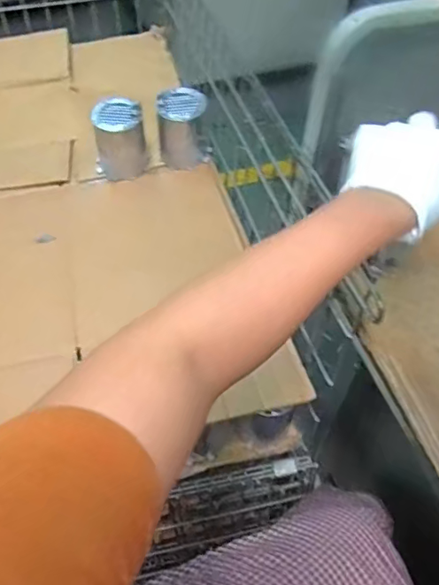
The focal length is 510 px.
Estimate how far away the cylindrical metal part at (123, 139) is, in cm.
92.6
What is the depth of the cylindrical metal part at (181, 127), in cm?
93.8
